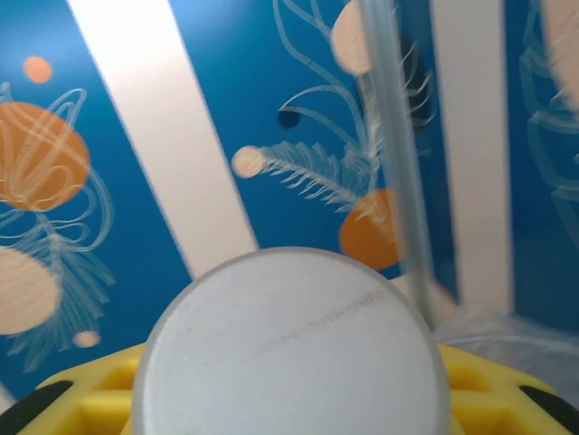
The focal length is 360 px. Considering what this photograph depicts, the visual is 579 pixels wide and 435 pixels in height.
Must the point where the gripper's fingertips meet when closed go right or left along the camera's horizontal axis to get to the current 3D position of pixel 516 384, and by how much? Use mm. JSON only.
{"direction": "right", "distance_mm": 39}

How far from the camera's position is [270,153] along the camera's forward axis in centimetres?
56.9

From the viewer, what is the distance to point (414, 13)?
0.431 metres

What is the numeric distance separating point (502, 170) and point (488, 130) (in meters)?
0.044

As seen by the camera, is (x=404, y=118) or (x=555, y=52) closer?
(x=555, y=52)

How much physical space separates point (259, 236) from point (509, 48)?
0.434 meters

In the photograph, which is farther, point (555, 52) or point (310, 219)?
point (310, 219)

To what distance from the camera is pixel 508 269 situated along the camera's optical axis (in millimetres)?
410

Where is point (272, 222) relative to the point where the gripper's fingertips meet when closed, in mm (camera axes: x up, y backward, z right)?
(25, -517, -27)

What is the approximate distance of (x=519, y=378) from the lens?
0.064m

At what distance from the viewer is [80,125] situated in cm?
51.3

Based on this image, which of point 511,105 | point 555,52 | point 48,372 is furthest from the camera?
point 48,372

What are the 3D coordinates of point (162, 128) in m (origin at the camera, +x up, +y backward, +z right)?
(0.133, -0.531, -0.188)

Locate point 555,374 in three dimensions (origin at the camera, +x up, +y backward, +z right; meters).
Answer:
(-0.137, -0.307, 0.233)

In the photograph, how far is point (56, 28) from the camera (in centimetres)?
46.7

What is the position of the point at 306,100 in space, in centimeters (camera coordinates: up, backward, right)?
(18.0, -54.7, 2.9)

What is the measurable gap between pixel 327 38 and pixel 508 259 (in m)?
0.385

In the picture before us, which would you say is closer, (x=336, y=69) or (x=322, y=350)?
(x=322, y=350)

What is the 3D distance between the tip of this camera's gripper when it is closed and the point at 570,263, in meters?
0.334

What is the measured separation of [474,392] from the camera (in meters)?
0.060

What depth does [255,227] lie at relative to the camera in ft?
2.002

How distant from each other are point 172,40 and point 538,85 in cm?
44.2

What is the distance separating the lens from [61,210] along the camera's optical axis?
553 millimetres

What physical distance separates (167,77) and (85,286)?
37.7cm

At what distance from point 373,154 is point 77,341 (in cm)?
62.2

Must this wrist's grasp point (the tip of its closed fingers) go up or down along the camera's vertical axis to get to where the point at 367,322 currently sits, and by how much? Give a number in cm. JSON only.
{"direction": "up", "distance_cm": 1.8}

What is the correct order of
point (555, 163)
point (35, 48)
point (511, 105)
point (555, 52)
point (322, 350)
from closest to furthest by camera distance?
point (322, 350)
point (555, 52)
point (555, 163)
point (511, 105)
point (35, 48)
